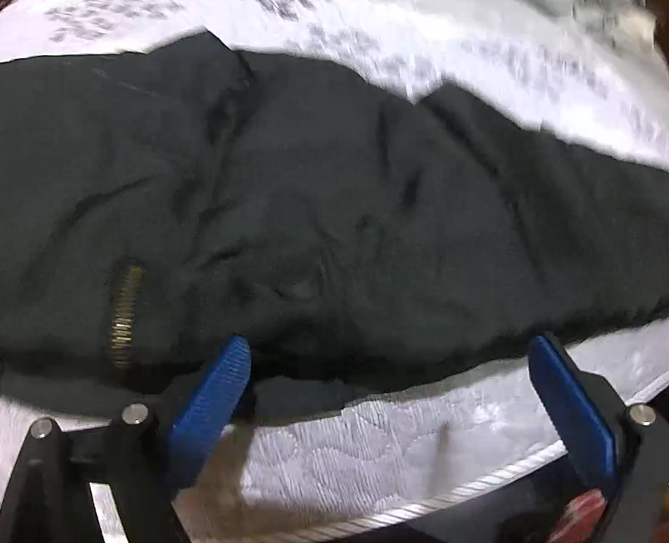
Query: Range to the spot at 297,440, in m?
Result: About 0.174 m.
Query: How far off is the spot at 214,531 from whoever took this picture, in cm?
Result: About 14.2 cm.
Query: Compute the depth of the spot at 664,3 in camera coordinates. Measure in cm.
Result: About 80.2 cm.
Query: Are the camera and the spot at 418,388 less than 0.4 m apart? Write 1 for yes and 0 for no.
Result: 1
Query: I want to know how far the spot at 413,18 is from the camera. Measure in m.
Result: About 0.495 m.
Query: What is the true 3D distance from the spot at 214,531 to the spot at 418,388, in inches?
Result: About 5.3 in.
